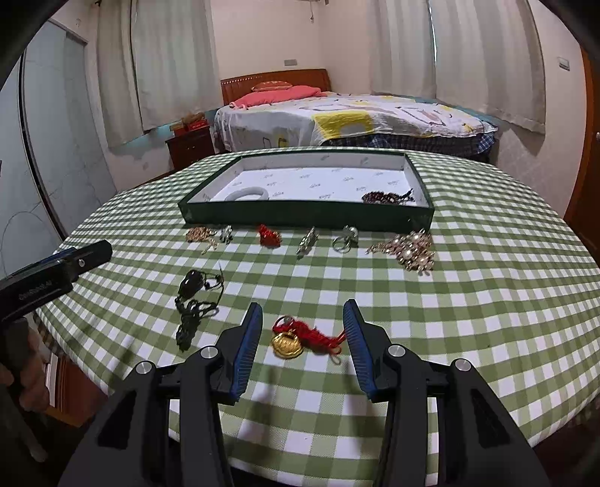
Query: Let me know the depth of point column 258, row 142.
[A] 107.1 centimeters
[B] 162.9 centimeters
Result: A
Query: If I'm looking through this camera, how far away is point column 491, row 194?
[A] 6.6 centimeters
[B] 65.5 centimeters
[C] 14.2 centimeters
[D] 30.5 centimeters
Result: D
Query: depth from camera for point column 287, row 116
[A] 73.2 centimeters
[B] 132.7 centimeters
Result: A
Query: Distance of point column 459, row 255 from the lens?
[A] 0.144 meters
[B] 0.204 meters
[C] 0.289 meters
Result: B
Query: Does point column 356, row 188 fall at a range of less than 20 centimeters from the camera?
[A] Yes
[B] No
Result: B
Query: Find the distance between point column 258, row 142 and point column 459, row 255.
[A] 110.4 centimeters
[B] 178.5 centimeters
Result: A
